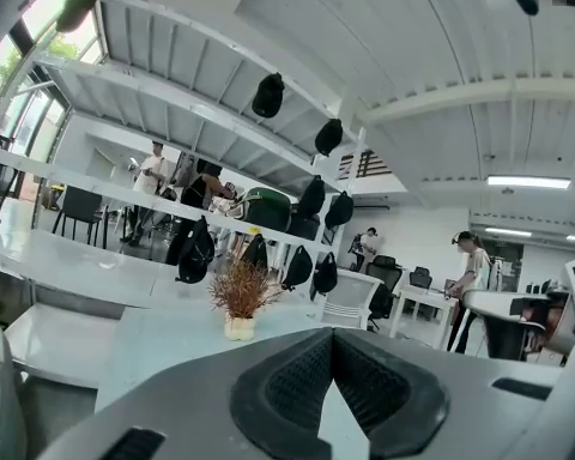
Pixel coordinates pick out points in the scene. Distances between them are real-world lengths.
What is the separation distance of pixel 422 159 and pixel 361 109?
1.531 meters

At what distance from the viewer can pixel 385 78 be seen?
4.772ft

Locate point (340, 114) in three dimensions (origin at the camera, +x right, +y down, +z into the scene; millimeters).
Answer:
(520, -1257, 1716)

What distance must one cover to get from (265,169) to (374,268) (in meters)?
1.980

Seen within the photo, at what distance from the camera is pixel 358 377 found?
0.071 m

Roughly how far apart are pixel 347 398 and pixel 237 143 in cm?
112.0

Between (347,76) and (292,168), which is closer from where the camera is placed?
(292,168)

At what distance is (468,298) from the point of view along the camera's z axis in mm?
145

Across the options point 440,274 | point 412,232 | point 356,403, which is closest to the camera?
point 356,403

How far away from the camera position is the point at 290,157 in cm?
94.9

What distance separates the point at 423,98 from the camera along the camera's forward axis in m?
1.367

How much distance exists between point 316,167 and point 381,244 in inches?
143.80

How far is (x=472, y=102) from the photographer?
38.00 inches

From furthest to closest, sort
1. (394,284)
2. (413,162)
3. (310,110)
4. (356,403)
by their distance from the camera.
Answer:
(413,162) → (394,284) → (310,110) → (356,403)

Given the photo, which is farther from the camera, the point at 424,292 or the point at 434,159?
the point at 434,159

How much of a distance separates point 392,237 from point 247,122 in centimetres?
433.0

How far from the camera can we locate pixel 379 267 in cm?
225.8

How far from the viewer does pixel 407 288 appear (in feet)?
5.567

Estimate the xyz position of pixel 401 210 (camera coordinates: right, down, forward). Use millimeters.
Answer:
(3038, -580, 4224)

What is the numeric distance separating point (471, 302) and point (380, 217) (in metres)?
5.097

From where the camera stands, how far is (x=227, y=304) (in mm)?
505

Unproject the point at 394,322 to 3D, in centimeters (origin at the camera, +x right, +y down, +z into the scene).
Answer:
(117.4, 105.9, 164.5)

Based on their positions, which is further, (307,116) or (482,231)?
(482,231)
